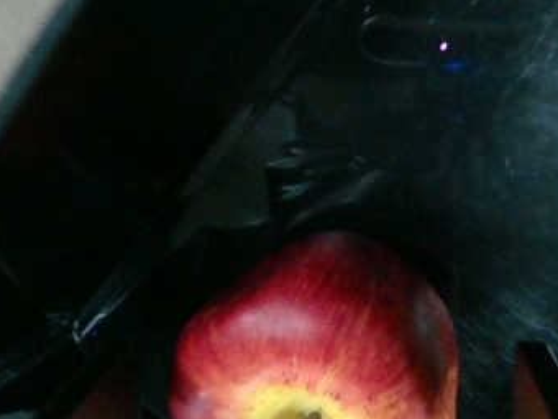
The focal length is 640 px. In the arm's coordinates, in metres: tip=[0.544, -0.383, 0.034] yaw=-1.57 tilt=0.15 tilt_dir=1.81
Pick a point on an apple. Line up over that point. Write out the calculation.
Apple: pixel (315, 378)
Going straight down, the gripper lands at: (326, 377)
Offset right in the picture ≈ 0.004 m
Offset up in the picture ≈ 0.015 m
Picture right, in the arm's axes = (cos(yaw), sin(yaw)) = (cos(-1.57), sin(-1.57)) = (0.001, -1.000)
Picture up, in the arm's axes = (-sin(yaw), cos(yaw)) = (1.000, 0.001)
Move = offset right × picture right + offset up × picture up = 0.004 × (0.001, -1.000) + 0.015 × (1.000, 0.001) = (0.015, -0.004) m
Target = tip + move = (0.544, -0.383) + (0.015, -0.004) = (0.559, -0.387) m
Length of the move = √(0.015² + (-0.004)²) = 0.016 m
Lined up before moving (within 0.02 m)? 0.016 < 0.02, so yes
